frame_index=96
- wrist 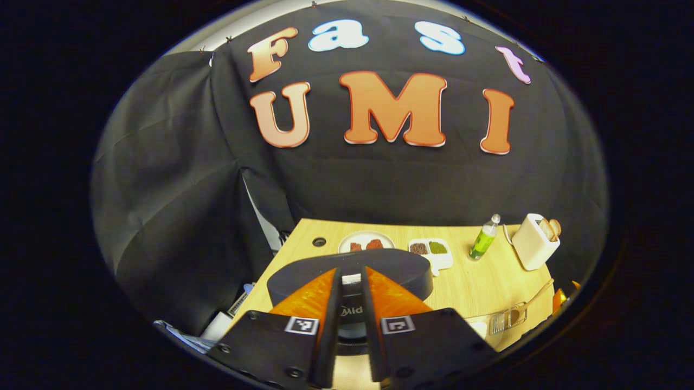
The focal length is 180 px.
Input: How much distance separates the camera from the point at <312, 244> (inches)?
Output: In this image, the depth of the point at <312, 244> is roughly 25.9 inches.
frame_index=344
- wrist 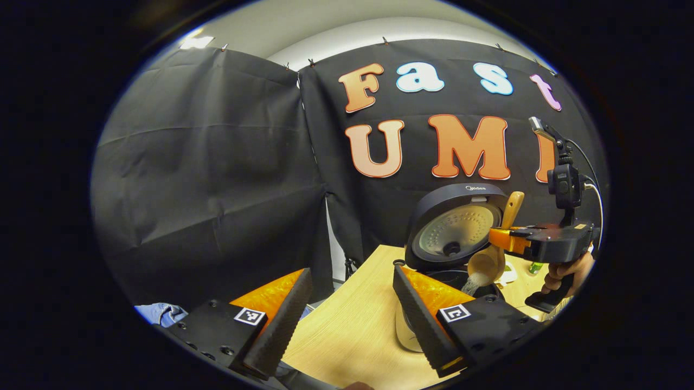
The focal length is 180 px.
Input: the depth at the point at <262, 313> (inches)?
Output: The point at <262, 313> sits 2.5 inches from the camera.
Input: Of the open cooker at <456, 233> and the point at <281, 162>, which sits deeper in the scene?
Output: From the camera's viewpoint, the farther of the open cooker at <456, 233> and the point at <281, 162> is the point at <281, 162>.
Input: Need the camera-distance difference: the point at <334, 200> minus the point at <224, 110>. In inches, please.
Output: The distance from the camera to the point at <334, 200> exceeds that to the point at <224, 110> by 24.7 inches.
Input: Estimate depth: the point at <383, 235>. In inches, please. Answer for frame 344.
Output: The point at <383, 235> is at a depth of 39.5 inches.
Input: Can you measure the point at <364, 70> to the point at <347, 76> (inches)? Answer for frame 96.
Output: Between the point at <364, 70> and the point at <347, 76>, the distance is 2.5 inches.
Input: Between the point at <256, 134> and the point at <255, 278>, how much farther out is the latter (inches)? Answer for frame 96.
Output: Seen from the camera, the point at <255, 278> lies further off than the point at <256, 134> by about 8.8 inches.
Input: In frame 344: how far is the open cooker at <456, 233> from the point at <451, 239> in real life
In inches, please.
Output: The open cooker at <456, 233> lies at a distance from the point at <451, 239> of about 1.1 inches.
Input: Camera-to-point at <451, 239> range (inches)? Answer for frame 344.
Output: The distance from the camera to the point at <451, 239> is 12.7 inches.
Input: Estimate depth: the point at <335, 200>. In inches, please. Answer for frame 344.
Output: The point at <335, 200> is at a depth of 44.0 inches.
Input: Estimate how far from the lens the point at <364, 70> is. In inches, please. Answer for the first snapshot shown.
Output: Measured from the camera, the point at <364, 70> is 17.5 inches away.
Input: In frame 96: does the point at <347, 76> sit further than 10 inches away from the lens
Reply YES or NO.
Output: YES.
